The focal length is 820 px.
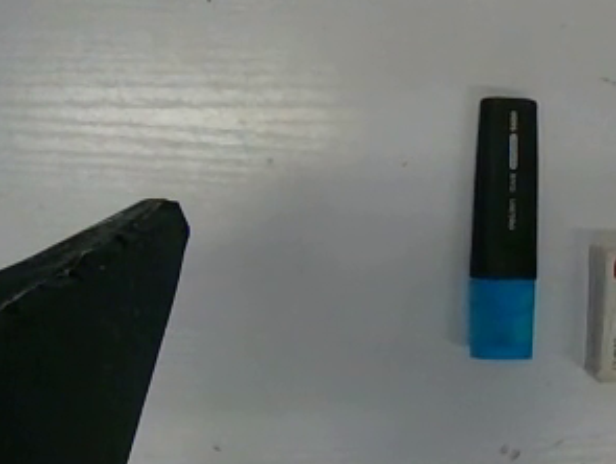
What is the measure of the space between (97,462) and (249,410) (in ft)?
0.711

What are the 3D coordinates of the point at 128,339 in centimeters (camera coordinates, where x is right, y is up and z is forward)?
(-2.7, -1.6, 13.4)

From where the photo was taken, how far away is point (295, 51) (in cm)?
32.8

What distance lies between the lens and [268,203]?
332 millimetres

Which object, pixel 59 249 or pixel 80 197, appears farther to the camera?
pixel 80 197

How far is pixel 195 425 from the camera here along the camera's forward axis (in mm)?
338

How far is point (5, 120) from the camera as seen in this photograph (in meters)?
0.327

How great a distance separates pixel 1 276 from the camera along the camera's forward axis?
0.371 ft

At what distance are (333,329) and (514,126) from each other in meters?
0.109

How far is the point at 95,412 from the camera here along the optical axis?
4.87 inches

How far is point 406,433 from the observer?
1.118 feet

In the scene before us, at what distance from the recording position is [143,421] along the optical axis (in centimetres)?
33.8

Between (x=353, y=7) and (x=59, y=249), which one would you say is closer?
(x=59, y=249)

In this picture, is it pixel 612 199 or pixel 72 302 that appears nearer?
pixel 72 302

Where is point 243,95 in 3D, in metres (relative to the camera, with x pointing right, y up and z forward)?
(-0.025, 0.055, 0.329)

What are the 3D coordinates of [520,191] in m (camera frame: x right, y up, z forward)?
(0.085, 0.016, 0.321)

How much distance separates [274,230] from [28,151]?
98 millimetres

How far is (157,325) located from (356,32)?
8.23 inches

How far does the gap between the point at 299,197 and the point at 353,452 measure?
104 mm

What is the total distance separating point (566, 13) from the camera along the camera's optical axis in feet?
1.080

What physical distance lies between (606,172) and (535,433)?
0.113 metres
